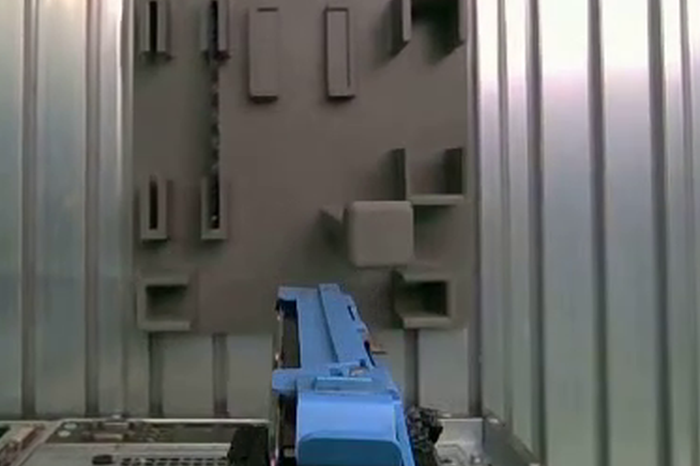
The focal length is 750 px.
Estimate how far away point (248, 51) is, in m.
0.45
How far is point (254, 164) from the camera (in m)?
0.45
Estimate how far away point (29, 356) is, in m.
0.46
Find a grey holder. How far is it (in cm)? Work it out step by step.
Pixel: (301, 139)
Endpoints: (132, 158), (469, 151)
Size in pixels = sqrt((469 - 132)^2 + (158 - 151)^2) = 337 px
True size ≈ 20.1 cm
Depth = focal length * true size / size in pixels = 750 * 20.1 / 337 = 44.7 cm
